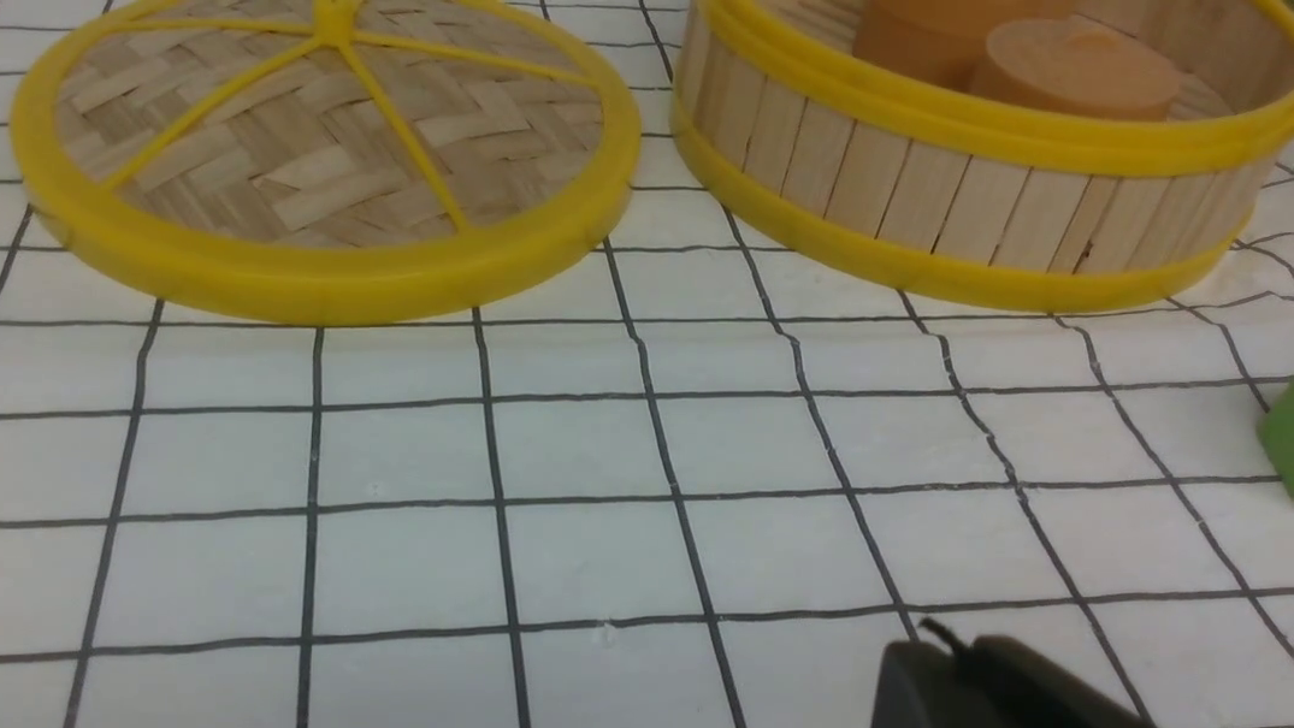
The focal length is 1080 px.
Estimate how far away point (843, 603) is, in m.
0.268
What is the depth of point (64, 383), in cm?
30.3
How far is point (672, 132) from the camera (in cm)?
43.1
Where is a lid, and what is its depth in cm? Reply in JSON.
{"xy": [328, 128], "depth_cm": 35.6}
